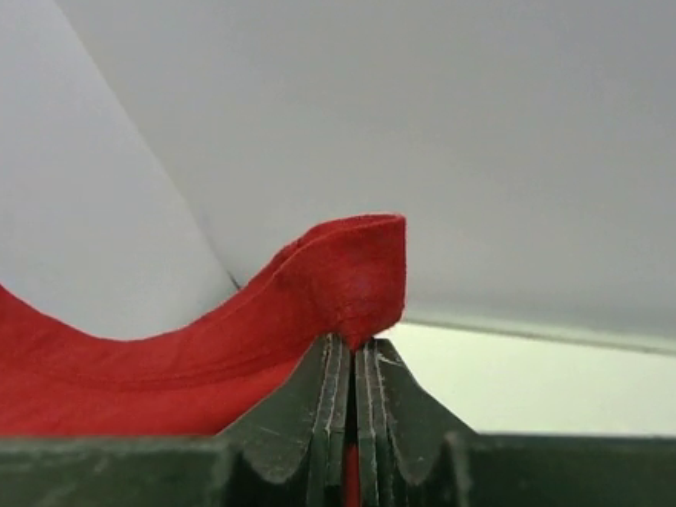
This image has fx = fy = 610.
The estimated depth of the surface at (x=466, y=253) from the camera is 0.812 m.
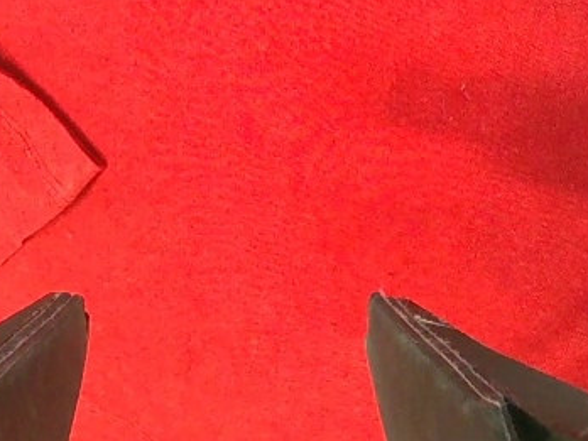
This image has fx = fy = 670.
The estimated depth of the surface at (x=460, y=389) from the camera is 0.098 m.
